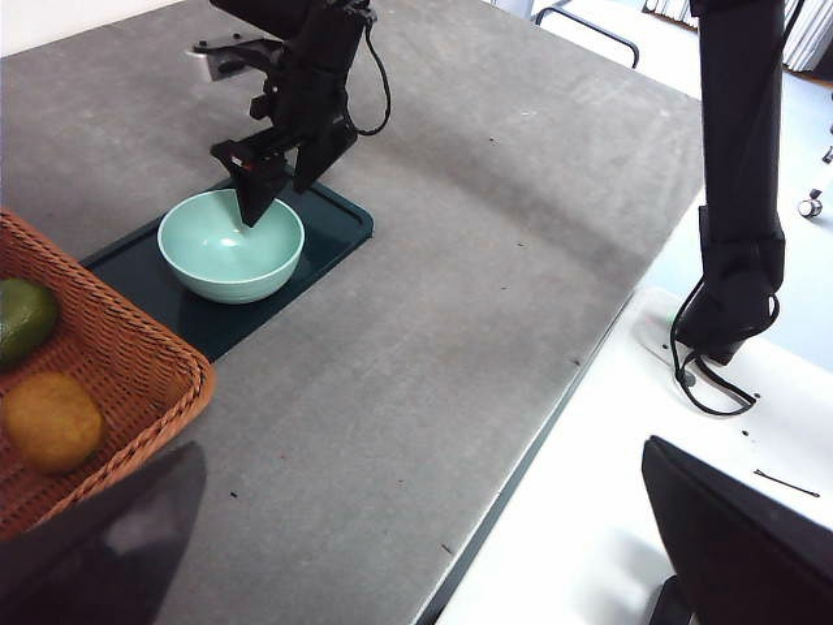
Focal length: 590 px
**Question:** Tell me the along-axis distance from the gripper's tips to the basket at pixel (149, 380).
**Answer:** Estimated 11.7 inches.

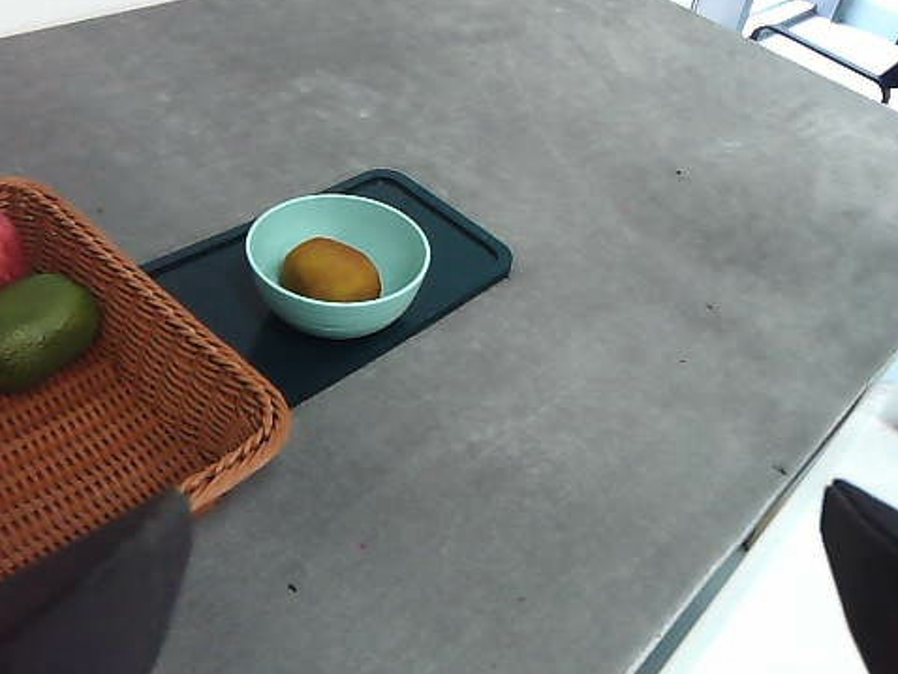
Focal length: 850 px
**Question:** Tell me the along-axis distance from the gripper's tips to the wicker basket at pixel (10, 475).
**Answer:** Estimated 11.4 inches.

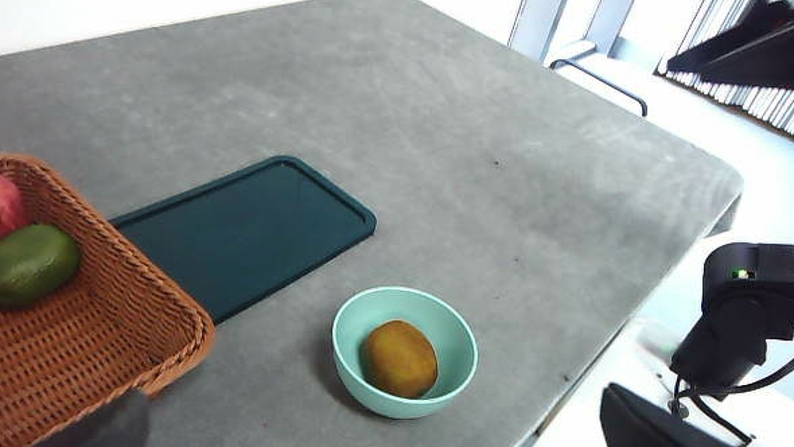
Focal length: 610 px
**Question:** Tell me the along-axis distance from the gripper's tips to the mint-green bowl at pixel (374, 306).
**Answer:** Estimated 14.9 inches.

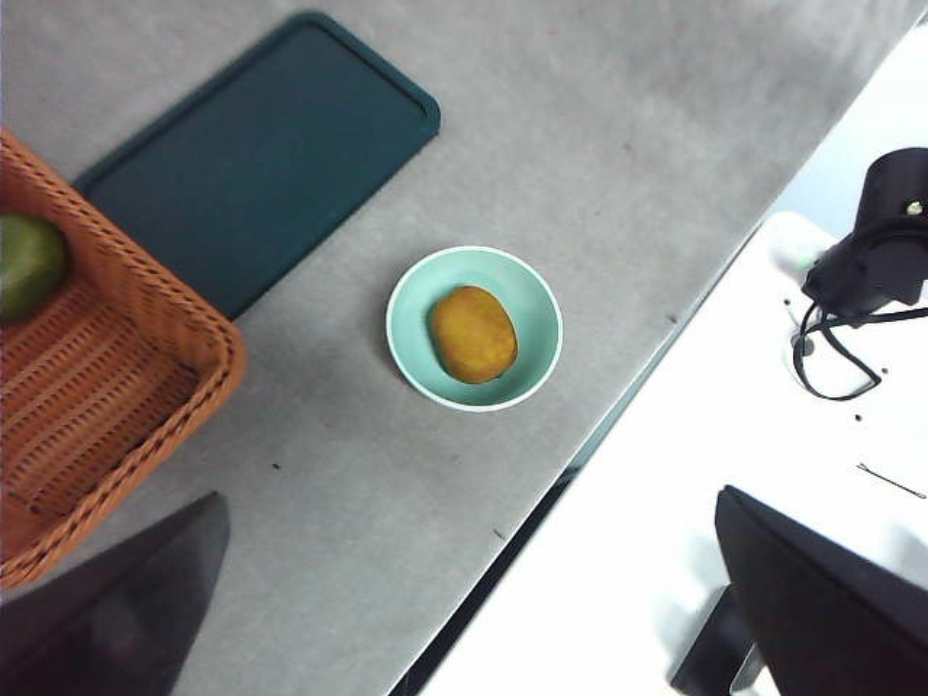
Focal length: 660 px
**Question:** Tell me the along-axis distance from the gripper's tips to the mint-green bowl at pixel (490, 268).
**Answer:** Estimated 14.1 inches.

